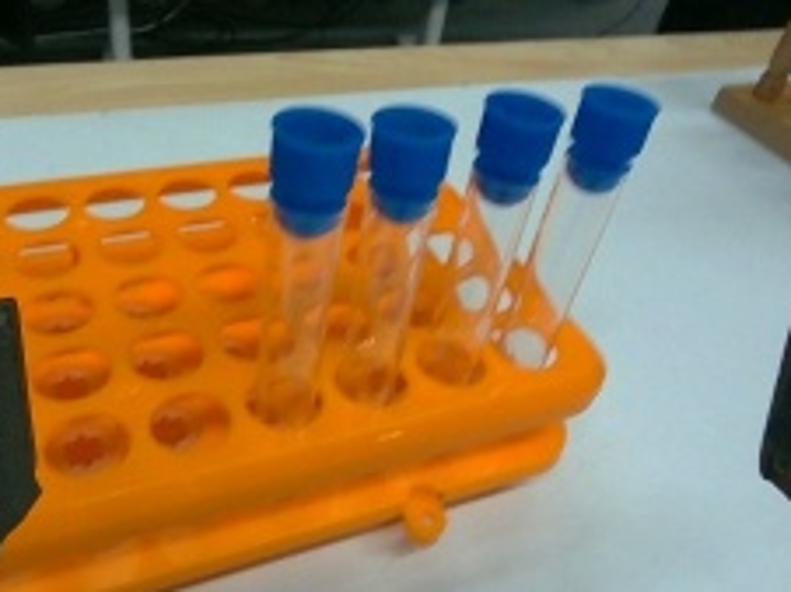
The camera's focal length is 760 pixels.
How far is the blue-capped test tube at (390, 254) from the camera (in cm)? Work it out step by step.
True size: about 1.3 cm
Edges: (357, 250), (420, 259)
Size in the image = sqrt((420 - 357)^2 + (259 - 250)^2) = 64 px
Distance = focal length * true size / size in the image = 760 * 1.3 / 64 = 15.4 cm
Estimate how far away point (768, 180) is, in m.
0.39
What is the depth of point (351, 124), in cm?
13.3
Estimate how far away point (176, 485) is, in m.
0.16
